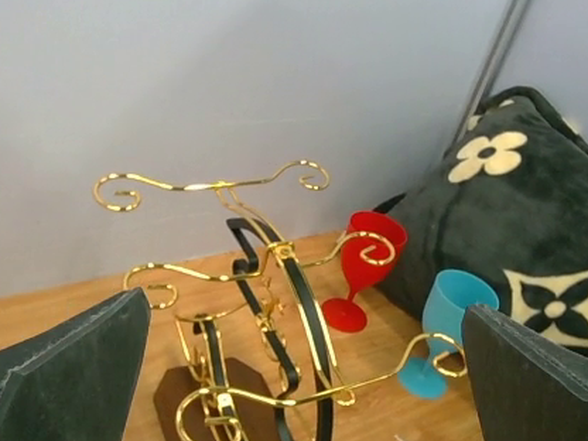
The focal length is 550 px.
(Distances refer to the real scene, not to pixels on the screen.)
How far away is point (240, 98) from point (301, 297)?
0.402 metres

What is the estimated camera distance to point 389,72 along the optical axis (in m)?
0.877

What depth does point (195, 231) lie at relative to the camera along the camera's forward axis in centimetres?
84.8

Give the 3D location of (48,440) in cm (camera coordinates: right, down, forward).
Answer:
(-4.2, 3.8, 9.4)

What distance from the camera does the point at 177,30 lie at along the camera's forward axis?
2.130 feet

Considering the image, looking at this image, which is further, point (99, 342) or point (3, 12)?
point (3, 12)

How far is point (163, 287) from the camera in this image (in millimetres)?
781

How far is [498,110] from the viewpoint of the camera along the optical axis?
2.901 ft

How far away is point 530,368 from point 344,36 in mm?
744

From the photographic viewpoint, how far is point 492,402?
122 mm

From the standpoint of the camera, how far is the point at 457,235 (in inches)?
30.02

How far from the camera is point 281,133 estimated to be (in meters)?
0.829

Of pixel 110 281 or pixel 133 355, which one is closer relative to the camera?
pixel 133 355

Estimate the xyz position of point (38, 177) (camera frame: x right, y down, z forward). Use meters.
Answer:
(-0.303, -0.051, 0.660)

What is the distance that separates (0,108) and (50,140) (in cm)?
6.5

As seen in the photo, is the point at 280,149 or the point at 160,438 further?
the point at 280,149

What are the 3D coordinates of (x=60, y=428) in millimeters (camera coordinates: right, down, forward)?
(-42, 38, 99)

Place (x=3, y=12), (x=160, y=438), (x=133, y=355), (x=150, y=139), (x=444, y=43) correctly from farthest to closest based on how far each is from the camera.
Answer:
(x=444, y=43) > (x=150, y=139) > (x=160, y=438) > (x=3, y=12) > (x=133, y=355)

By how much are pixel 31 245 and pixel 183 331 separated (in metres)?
0.223

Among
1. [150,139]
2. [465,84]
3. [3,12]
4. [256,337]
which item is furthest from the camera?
[465,84]

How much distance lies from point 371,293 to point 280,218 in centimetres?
19.6

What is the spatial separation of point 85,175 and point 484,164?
54.2 centimetres

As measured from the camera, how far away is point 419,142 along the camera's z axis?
3.351ft
